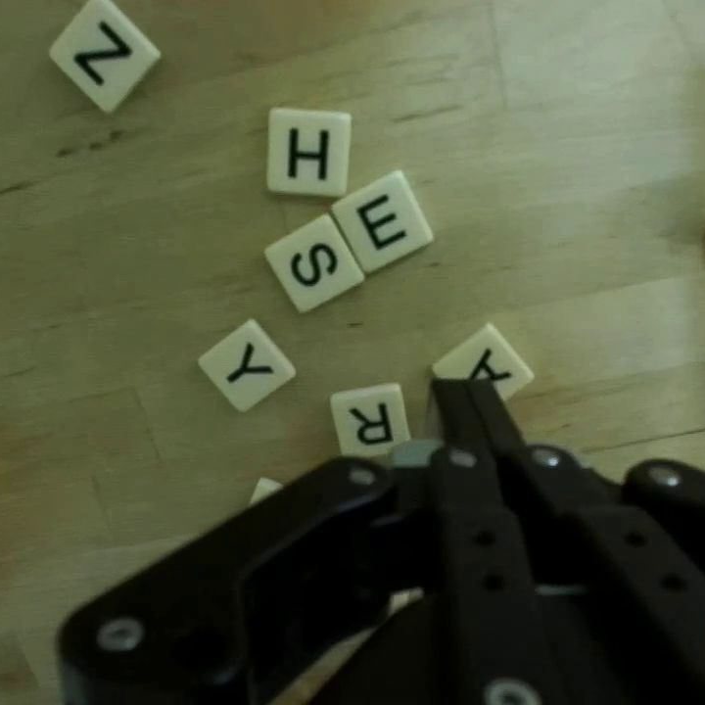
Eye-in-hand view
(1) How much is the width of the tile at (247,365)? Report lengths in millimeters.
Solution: I'd say 19 mm.
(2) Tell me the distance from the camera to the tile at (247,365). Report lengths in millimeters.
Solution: Approximately 185 mm.
